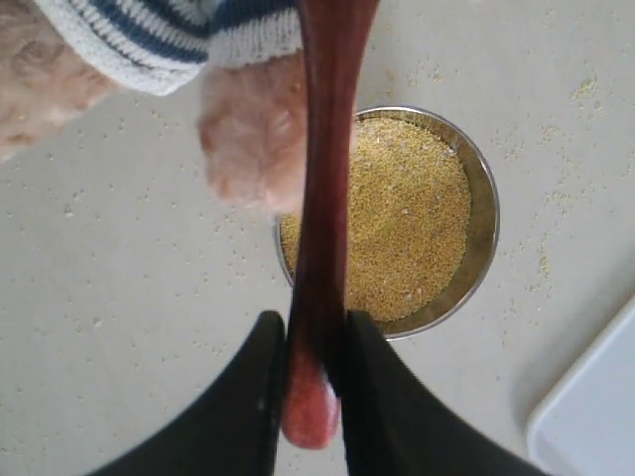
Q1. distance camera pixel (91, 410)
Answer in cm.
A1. 32.6cm from the camera.

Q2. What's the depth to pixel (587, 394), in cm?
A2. Somewhere near 39.9cm.

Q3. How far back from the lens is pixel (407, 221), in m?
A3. Close to 0.322m.

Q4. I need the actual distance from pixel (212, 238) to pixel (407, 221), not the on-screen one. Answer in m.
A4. About 0.131m, straight-line.

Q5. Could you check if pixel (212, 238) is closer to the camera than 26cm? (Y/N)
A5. N.

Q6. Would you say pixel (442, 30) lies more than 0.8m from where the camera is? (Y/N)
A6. N.

